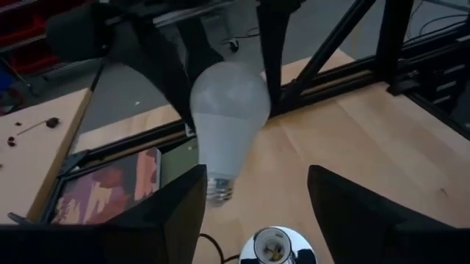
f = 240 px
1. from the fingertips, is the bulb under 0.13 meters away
Yes
